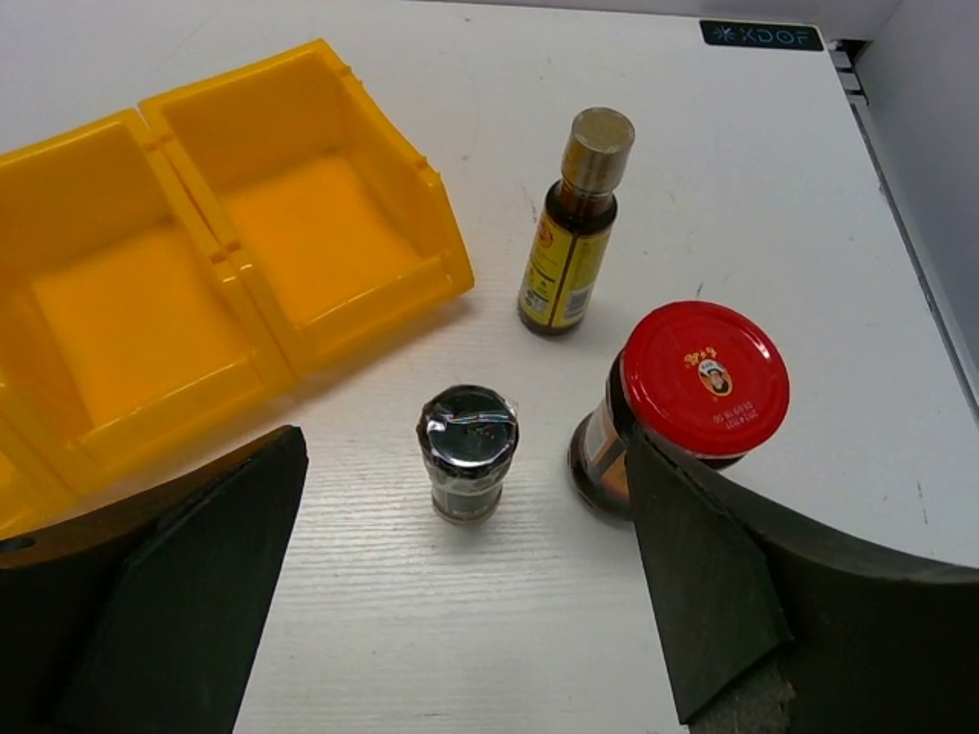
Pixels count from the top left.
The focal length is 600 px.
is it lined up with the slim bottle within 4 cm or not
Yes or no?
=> no
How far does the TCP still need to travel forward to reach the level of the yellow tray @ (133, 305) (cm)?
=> 19 cm
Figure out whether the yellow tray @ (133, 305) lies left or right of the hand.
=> left
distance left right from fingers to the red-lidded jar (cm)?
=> right: 9 cm
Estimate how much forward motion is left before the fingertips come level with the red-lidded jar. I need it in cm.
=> 6 cm
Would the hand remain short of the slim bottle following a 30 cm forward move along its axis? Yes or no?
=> no
